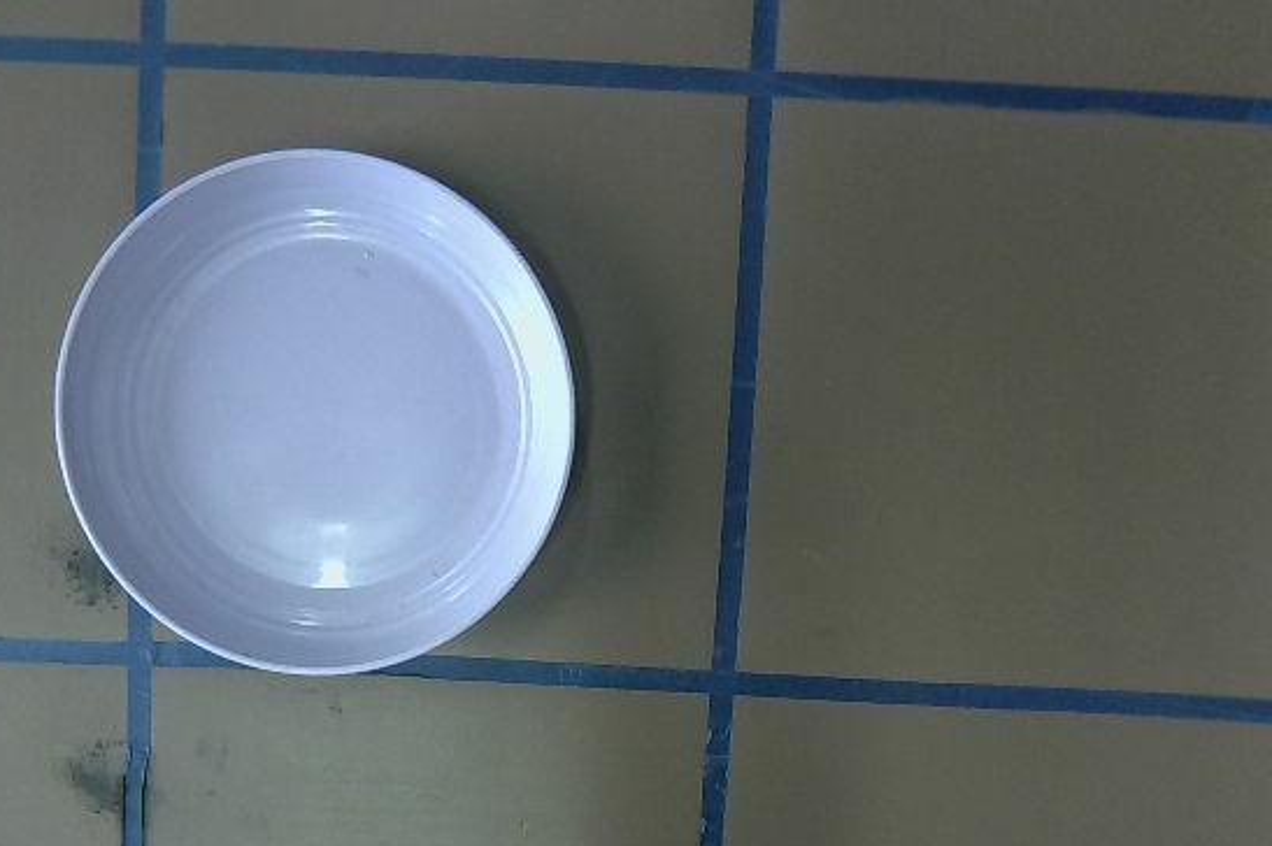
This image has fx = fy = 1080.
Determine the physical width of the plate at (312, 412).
Around 19.8 cm.
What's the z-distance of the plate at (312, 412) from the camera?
Around 43.2 cm.
